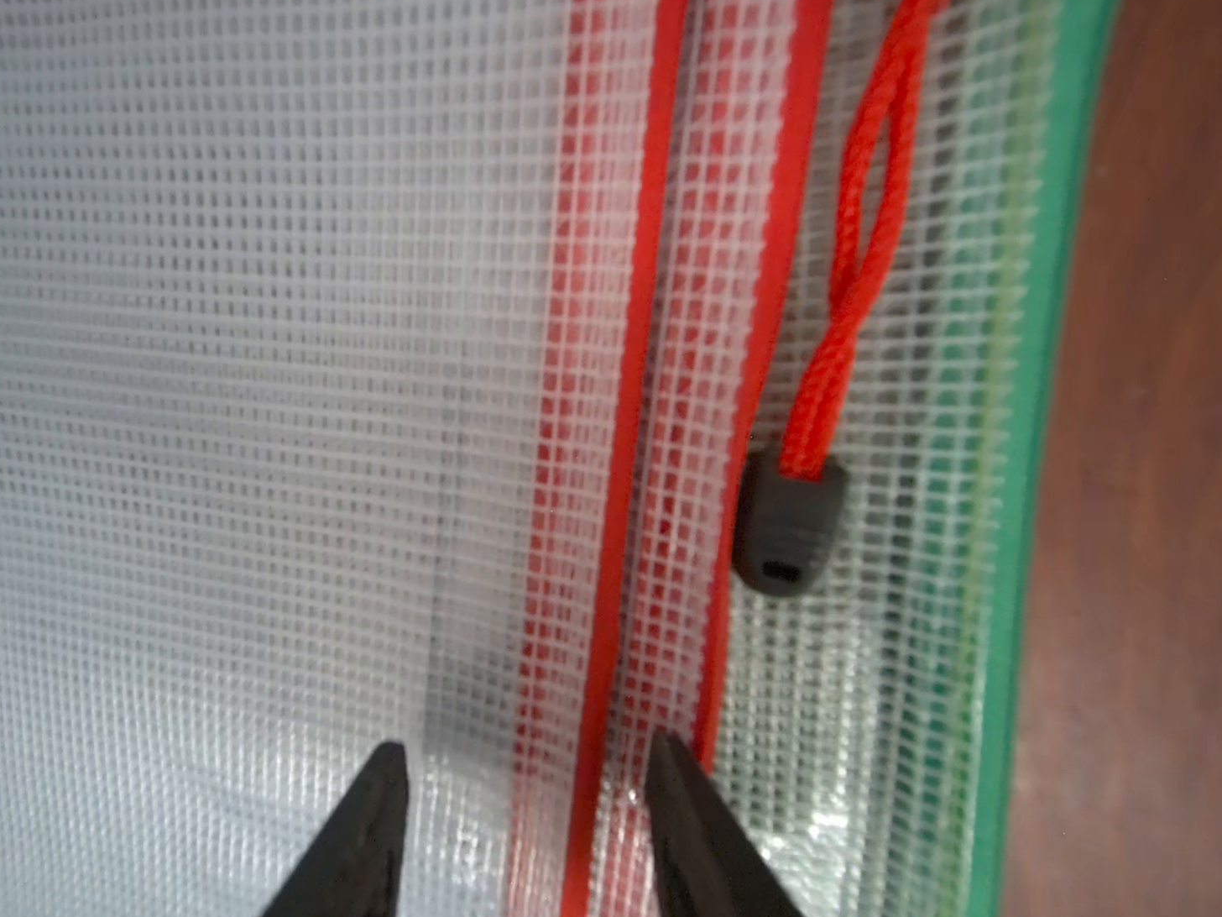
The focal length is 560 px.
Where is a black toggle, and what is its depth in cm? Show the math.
Position in the image: (788, 532)
Endpoints: (778, 598), (795, 480)
Size in pixels = sqrt((795 - 778)^2 + (598 - 480)^2) = 119 px
Actual size ≈ 1.7 cm
Depth = focal length * actual size / size in pixels = 560 * 1.7 / 119 = 8.0 cm
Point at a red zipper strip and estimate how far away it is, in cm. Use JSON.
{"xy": [618, 444], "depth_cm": 8.9}
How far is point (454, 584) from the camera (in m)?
0.100
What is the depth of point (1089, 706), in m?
0.081
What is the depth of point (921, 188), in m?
0.077
